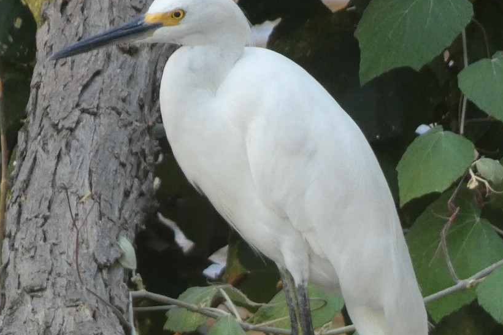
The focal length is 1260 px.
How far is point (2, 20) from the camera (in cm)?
91.9
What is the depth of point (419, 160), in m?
0.828
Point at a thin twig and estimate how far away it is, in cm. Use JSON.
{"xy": [2, 147], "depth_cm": 94.0}
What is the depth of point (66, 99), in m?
0.883
